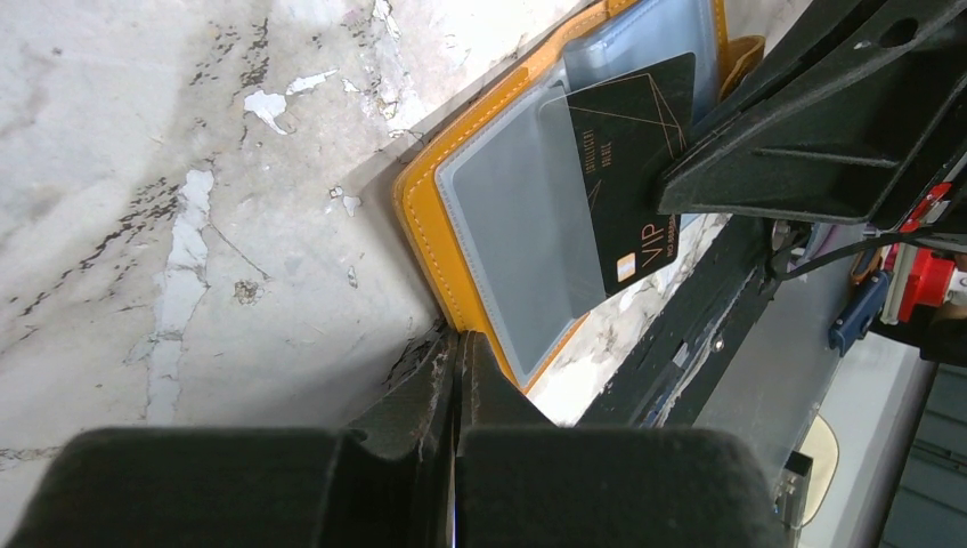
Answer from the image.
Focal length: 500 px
Query: How far to the side of the end effector does the black VIP credit card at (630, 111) lie?
Result: Right by 52 millimetres.
Query: how much further forward from the gripper tips to the black VIP credit card
Result: Roughly 57 millimetres.
